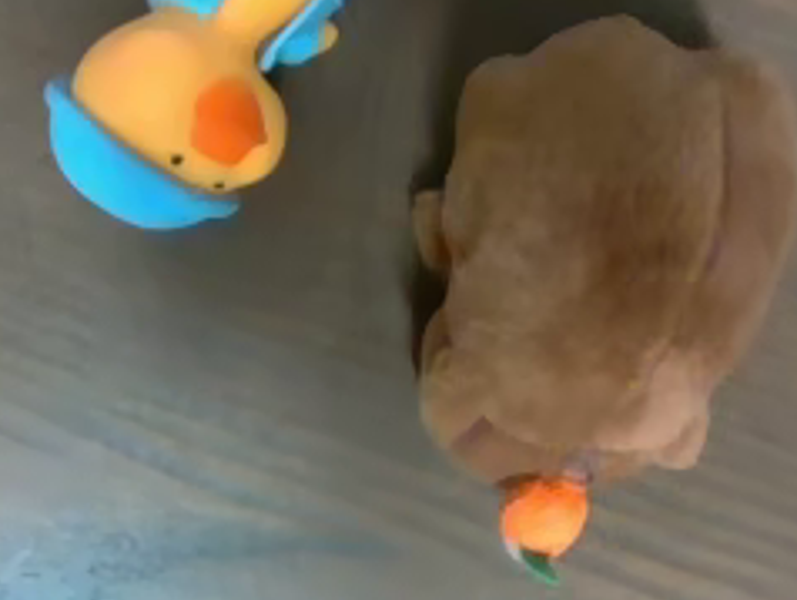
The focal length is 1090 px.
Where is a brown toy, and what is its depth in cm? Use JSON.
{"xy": [607, 229], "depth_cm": 22.4}
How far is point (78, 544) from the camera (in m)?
0.292
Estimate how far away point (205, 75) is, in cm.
25.2
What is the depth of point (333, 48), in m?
0.304
